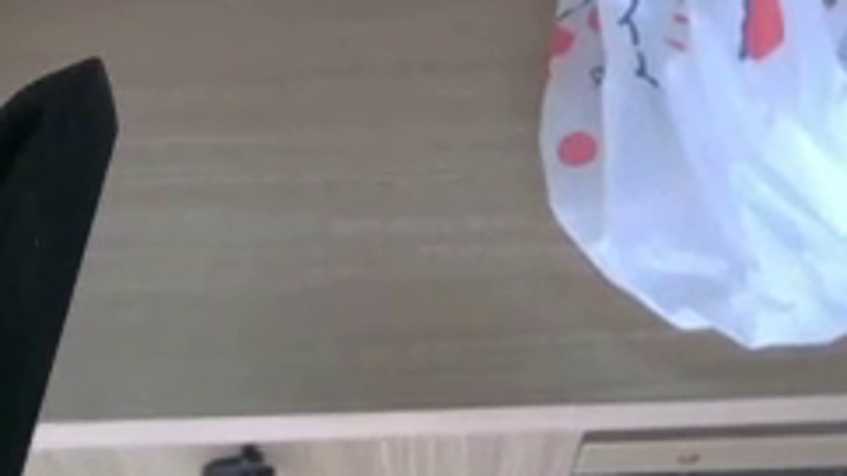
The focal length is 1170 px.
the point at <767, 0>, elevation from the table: 5.0 inches
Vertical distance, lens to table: 17.2 inches
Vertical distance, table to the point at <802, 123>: 4.5 inches
